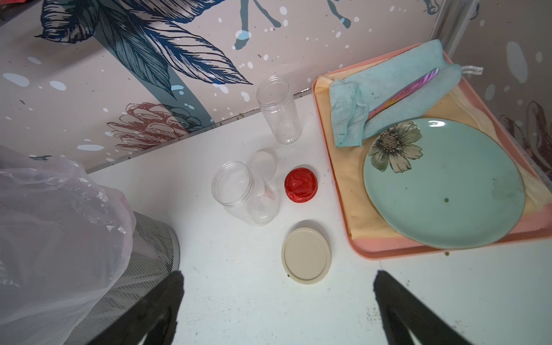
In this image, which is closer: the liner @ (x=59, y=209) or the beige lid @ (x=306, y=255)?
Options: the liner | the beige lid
the liner

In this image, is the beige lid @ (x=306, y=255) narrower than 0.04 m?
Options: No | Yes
No

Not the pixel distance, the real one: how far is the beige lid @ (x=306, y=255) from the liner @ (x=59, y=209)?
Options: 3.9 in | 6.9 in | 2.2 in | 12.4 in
12.4 in

